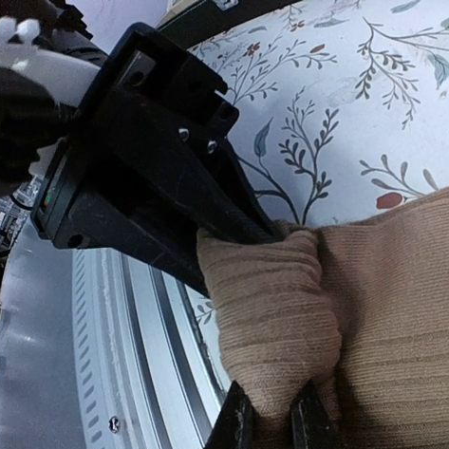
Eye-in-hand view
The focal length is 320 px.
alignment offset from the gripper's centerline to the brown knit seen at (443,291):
right: 5.0 centimeters, up: 3.3 centimeters
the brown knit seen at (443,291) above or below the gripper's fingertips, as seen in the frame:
above
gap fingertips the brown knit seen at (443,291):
6.1 centimeters
